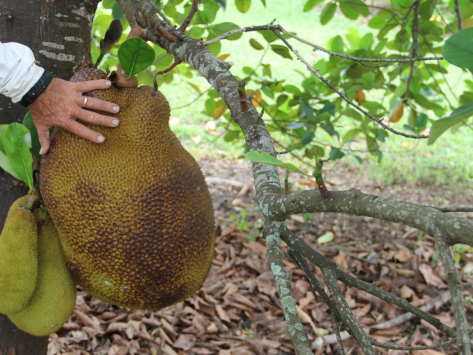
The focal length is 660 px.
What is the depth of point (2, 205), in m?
1.445
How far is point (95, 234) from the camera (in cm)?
127.0
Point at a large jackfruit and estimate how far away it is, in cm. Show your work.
Location: (130, 204)
Opposite edges: (94, 68), (157, 309)
Size in the image = √((157 - 94)² + (309 - 68)²) = 249 px
Physical size ≈ 48.5 cm
Distance = focal length × physical size / size in the image = 660 × 48.5 / 249 = 128.6 cm
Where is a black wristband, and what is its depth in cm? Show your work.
Location: (36, 89)
Opposite edges: (22, 105), (51, 73)
Size in the image = √((51 - 22)² + (105 - 73)²) = 43 px
Physical size ≈ 8.6 cm
Distance = focal length × physical size / size in the image = 660 × 8.6 / 43 = 132.0 cm
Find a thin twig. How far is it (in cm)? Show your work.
Location: (313, 45)
Opposite edges: (203, 42), (442, 58)
Size in the image = √((442 - 203)² + (58 - 42)²) = 240 px
Physical size ≈ 43.0 cm
Distance = focal length × physical size / size in the image = 660 × 43.0 / 240 = 118.2 cm
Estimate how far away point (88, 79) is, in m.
1.315
